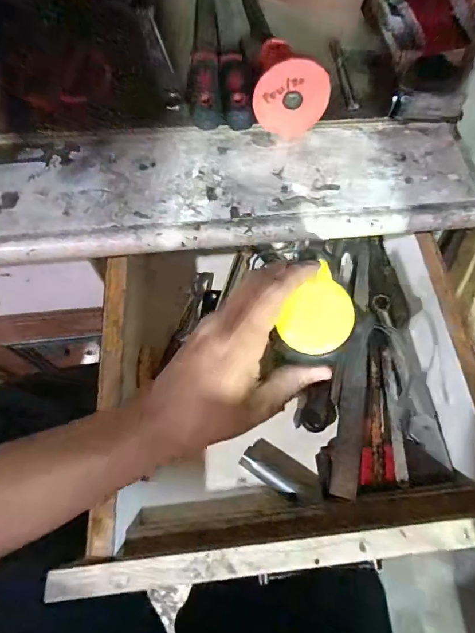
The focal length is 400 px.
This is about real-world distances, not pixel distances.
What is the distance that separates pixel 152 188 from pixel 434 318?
0.313 meters

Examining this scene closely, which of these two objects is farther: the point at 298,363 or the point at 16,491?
the point at 16,491

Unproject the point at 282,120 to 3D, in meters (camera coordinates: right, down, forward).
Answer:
(0.047, -0.204, 0.403)

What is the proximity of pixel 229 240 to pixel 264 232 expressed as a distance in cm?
3.4

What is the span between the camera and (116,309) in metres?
0.388

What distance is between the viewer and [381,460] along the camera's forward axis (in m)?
0.391

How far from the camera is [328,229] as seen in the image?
37.9cm

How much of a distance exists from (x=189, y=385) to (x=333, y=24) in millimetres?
522

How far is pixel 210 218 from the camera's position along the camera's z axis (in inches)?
14.99

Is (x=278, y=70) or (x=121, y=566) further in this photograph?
(x=278, y=70)

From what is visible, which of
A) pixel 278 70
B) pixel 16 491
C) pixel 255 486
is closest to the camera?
pixel 16 491

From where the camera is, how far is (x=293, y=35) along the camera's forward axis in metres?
0.535

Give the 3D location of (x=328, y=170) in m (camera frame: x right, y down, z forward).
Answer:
(0.093, -0.149, 0.397)

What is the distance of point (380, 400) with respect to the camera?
0.417 metres

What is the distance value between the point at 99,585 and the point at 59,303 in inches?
13.91

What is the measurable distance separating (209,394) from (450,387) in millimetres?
250

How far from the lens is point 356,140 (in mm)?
413

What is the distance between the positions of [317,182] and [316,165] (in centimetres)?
2.2

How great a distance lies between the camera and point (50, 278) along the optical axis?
0.519m

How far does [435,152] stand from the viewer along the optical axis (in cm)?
40.1

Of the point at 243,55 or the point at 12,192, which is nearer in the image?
the point at 12,192

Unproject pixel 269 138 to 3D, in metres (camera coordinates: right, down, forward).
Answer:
(0.034, -0.193, 0.422)

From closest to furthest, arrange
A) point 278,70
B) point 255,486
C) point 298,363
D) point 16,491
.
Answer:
1. point 298,363
2. point 16,491
3. point 278,70
4. point 255,486
